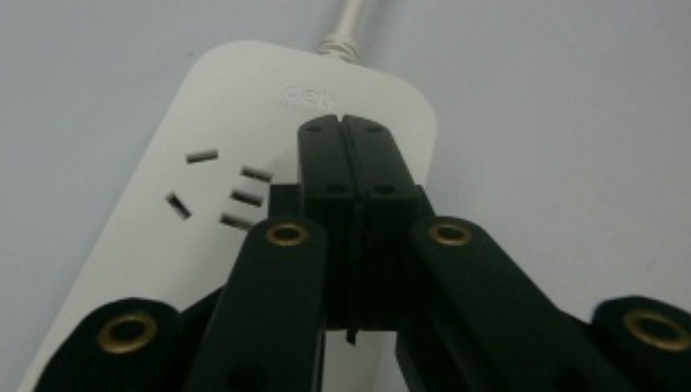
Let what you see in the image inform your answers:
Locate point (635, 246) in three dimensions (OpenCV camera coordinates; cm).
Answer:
(8.6, 1.5, 15.2)

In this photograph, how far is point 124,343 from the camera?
5.9cm

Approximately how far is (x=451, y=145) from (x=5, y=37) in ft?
0.542

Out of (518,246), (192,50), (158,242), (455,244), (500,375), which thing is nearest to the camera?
(500,375)

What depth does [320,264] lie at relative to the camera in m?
0.070

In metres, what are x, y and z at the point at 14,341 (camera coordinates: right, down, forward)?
(-0.089, 0.039, 0.125)

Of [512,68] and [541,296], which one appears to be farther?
[512,68]

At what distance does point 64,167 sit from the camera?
0.148 meters

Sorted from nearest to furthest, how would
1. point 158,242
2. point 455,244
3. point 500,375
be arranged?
point 500,375 → point 455,244 → point 158,242

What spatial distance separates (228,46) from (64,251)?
7.6 centimetres

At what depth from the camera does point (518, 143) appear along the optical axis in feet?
0.540

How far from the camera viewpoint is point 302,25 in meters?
0.180

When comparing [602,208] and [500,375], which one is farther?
[602,208]

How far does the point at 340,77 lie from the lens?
0.132 metres

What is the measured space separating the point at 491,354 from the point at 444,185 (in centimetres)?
10.3

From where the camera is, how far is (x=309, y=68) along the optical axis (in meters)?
0.133

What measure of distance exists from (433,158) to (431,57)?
4.2 cm

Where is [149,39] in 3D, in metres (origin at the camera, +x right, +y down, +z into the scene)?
(-0.072, -0.057, 0.173)

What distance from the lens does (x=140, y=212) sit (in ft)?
0.367

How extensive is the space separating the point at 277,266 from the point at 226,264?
0.044m

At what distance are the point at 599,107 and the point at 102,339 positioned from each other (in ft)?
0.560

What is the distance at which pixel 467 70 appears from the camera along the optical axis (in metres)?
0.176
